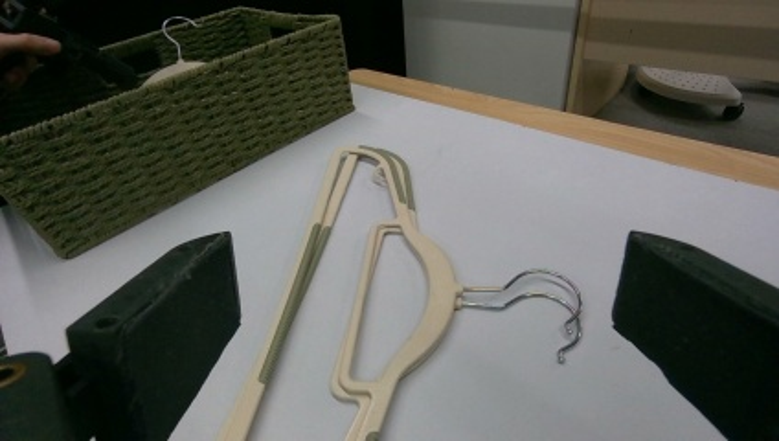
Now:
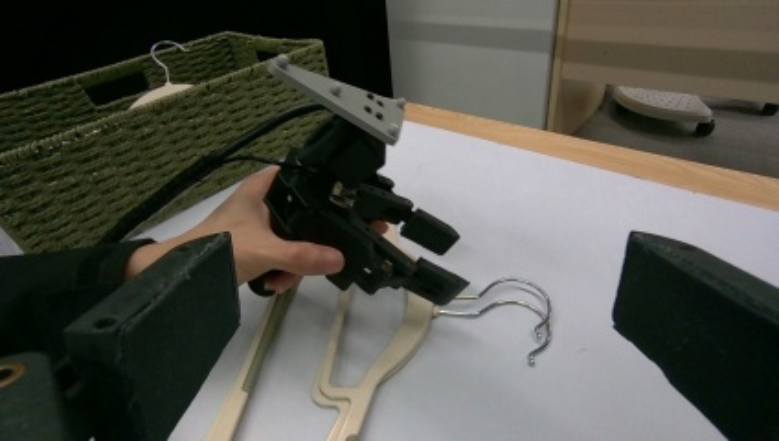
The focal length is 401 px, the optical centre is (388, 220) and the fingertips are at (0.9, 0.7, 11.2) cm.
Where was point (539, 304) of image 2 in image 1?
[569, 298]
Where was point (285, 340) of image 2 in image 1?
[302, 329]
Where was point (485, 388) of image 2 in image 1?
[513, 386]
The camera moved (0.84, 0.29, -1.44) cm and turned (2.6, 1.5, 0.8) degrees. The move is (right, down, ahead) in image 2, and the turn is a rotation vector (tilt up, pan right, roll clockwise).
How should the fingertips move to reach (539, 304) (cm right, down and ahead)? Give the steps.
In image 1: (569, 298)
Lens distortion: small
Without the rotation = (569, 298) rotated by (-2.6, -1.5, -0.8) degrees = (559, 314)
Shift in x = 559 - 539 = 20 px
Pixels from centre = 559 - 388 = 171 px
Depth = (focal length · move right - pixels from centre · move ahead) / shift = (401 · 0.84 - 171 · (-1.44)) / 20 = (336.84 - (-246.24)) / 20 = 583.08 / 20 = 29.2 cm
Right of the camera = (x - centre x) · depth / focal length = (539 - 388) · 29.2 / 401 = 11.0 cm
Down from the camera = (y - centre y) · depth / focal length = (304 - 220) · 29.2 / 401 = 6.1 cm
Offset = (right, down, depth) - fingertips = (11.0, 6.1, 29.2) - (0.9, 0.7, 11.2) = (10.1, 5.4, 18.0) cm
Between the fingers? no
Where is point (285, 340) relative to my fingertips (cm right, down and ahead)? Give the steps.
In image 1: (302, 329)
Lens distortion: small, but the shift is too small to rely on once the turn is undone
Depth ≈ 28.7 cm
Right of the camera = (x - centre x) · depth / focal length = (285 - 388) · 28.7 / 401 = -7.4 cm
Down from the camera = (y - centre y) · depth / focal length = (340 - 220) · 28.7 / 401 = 8.6 cm
Offset = (right, down, depth) - fingertips = (-7.4, 8.6, 28.7) - (0.9, 0.7, 11.2) = (-8.3, 7.9, 17.5) cm
Between the fingers? no
